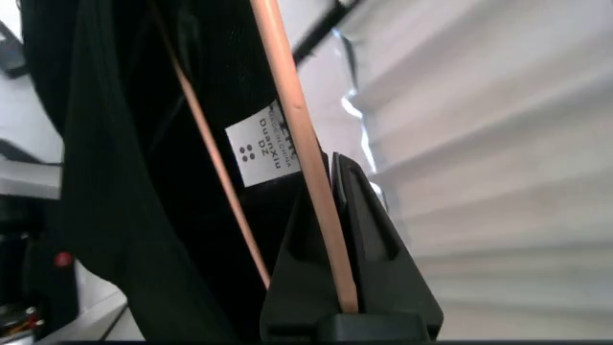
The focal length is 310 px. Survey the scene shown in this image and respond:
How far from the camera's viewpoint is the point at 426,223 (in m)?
1.40

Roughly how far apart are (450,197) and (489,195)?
0.16 m

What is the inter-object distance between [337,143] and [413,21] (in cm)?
64.5

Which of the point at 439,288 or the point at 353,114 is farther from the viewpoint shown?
the point at 353,114

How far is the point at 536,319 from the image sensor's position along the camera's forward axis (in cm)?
103.2

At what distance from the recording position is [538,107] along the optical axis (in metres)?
0.98

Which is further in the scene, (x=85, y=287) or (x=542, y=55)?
(x=542, y=55)

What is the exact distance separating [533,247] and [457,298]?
38.5cm

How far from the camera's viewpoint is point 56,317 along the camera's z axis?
0.65 meters

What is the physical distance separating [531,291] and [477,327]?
286 mm

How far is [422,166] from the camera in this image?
4.468ft

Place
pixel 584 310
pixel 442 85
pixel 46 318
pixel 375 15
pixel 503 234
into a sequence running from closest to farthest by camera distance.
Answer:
pixel 46 318, pixel 584 310, pixel 503 234, pixel 442 85, pixel 375 15

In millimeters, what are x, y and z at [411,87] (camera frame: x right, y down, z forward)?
(476, -398, 1405)

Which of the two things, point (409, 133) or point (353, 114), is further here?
point (353, 114)

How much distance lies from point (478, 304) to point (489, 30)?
3.351 ft

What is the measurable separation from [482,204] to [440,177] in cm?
20.4

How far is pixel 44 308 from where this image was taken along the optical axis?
25.62 inches

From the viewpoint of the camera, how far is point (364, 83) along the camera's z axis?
5.407 ft

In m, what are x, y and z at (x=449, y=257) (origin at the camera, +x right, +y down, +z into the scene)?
(0.589, 0.335, 1.276)

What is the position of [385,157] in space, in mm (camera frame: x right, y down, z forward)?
(400, -90, 1572)

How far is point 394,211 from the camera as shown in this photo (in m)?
1.55

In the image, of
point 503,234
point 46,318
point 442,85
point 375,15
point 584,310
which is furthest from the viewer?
point 375,15

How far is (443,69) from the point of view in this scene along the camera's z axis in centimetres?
126.4
